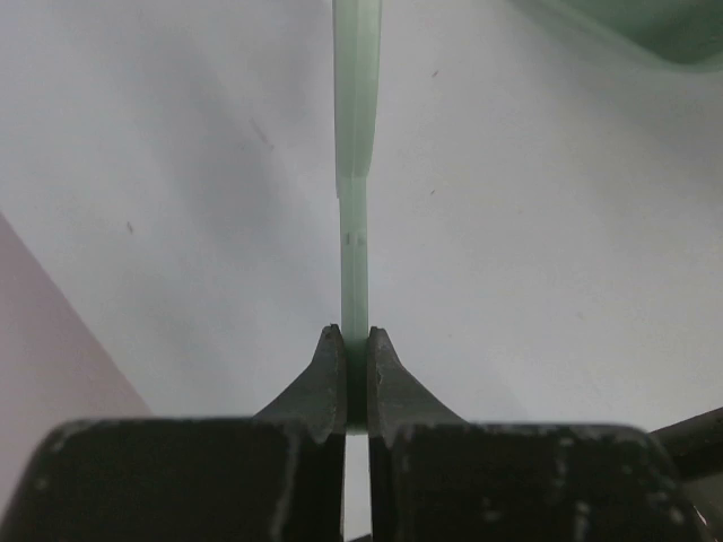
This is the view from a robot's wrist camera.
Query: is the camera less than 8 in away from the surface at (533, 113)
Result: No.
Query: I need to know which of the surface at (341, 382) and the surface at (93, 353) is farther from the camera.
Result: surface at (93, 353)
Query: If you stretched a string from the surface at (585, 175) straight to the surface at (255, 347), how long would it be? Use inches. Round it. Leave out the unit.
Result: 10
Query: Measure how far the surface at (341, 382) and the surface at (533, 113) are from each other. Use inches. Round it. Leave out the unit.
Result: 9
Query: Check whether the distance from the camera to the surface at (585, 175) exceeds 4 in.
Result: Yes.
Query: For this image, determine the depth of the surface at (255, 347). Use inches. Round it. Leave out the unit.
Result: 14
